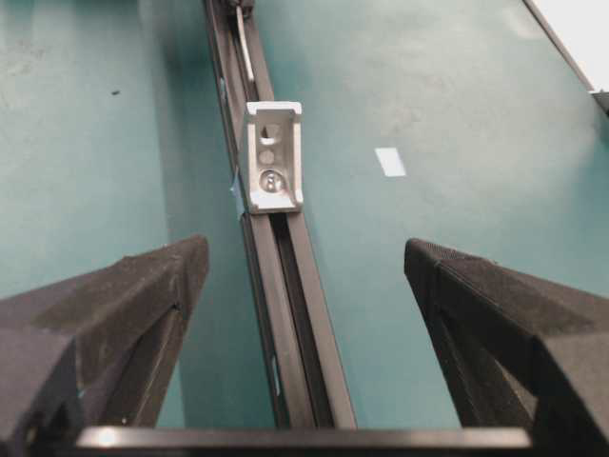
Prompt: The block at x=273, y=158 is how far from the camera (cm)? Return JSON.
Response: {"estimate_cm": 21}

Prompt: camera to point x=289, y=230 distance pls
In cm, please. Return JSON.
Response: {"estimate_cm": 21}

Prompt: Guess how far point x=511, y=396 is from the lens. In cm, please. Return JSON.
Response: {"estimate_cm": 13}

